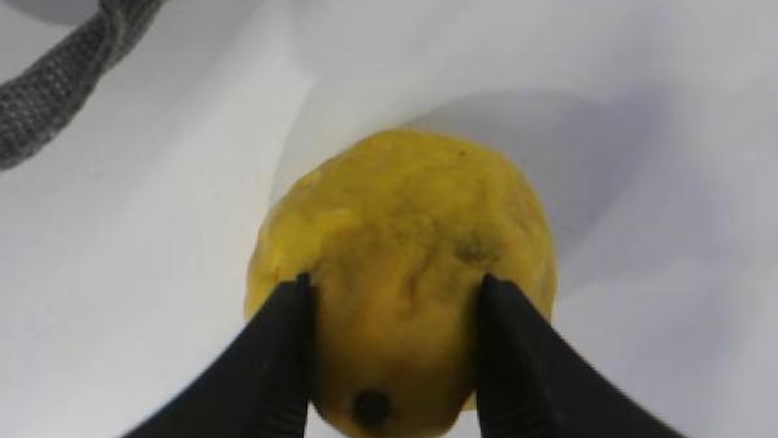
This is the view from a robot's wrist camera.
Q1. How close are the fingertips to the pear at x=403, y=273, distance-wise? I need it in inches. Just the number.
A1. 0.5

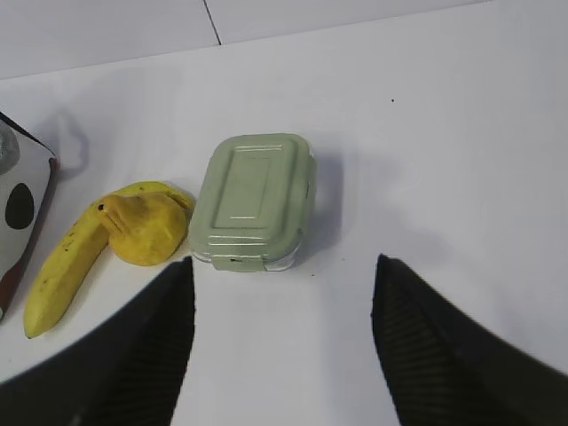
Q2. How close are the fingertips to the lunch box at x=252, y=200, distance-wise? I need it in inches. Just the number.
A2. 10.6

